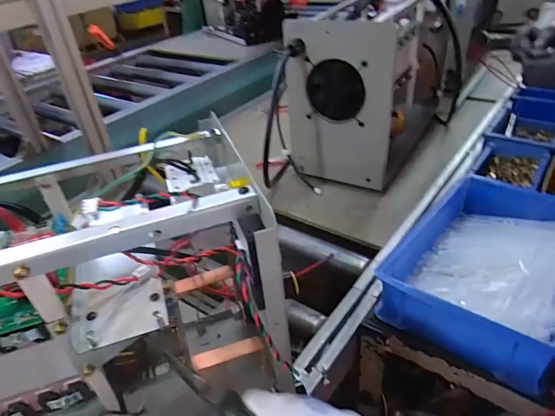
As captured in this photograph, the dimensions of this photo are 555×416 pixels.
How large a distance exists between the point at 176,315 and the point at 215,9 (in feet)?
6.911

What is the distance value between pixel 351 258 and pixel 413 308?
0.699 feet

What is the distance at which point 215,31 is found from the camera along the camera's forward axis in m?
2.149

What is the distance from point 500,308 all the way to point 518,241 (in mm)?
147

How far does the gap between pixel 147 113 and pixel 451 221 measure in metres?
1.051

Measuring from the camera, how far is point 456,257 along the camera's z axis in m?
0.573

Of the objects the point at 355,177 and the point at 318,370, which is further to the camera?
the point at 355,177

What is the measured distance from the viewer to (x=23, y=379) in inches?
17.62

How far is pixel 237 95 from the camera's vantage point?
1489 mm

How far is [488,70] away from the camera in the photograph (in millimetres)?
1286

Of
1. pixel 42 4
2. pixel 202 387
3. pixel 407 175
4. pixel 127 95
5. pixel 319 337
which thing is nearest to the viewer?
pixel 202 387

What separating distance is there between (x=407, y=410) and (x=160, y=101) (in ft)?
3.878

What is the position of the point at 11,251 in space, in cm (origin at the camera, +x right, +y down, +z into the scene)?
(-17.1, 2.8, 25.2)

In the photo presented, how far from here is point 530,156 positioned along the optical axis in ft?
2.478

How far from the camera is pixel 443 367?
492 mm

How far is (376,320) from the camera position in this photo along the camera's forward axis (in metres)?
0.540

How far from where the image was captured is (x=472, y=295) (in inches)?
20.06

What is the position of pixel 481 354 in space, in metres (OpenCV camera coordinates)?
(0.231, 0.167, 0.452)

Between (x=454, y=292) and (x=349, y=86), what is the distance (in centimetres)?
39.2

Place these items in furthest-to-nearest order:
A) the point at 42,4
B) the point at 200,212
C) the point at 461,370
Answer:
the point at 42,4
the point at 461,370
the point at 200,212

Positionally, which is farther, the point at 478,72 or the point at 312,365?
the point at 478,72

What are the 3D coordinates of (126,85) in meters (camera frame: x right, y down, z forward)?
(-0.718, -0.577, 1.904)
